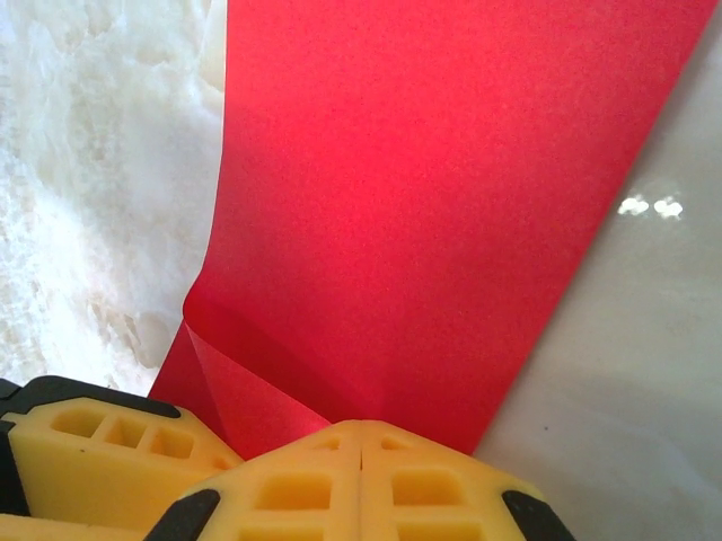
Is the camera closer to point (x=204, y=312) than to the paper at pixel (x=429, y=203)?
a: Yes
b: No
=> b
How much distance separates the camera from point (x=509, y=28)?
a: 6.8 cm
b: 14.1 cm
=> a
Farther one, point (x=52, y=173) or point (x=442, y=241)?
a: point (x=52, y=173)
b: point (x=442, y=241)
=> a
